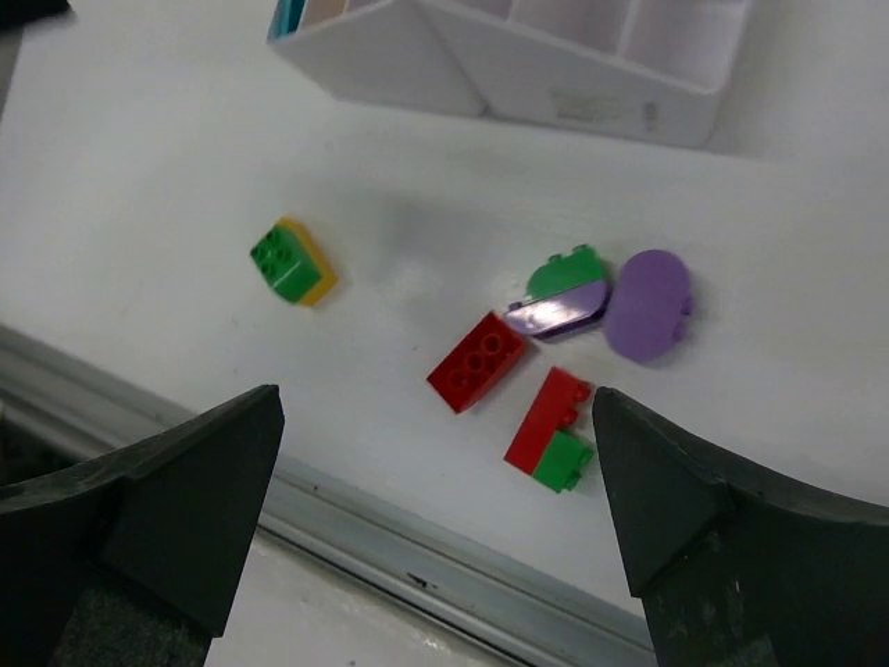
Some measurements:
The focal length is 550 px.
**Quick check: is the green lego seen at (563, 274) less than 0.4 inches wide? True or false?**
false

**Does the small green brick seen at (282, 260) measure under 0.6 inches across? True or false?**
false

**To move the green lego seen at (563, 274) onto the spot where the small green brick seen at (282, 260) is, which way and how far in camera left/right, up/down and forward/back? I need it in inches.**
left 7.3 inches; up 0.6 inches; forward 2.5 inches

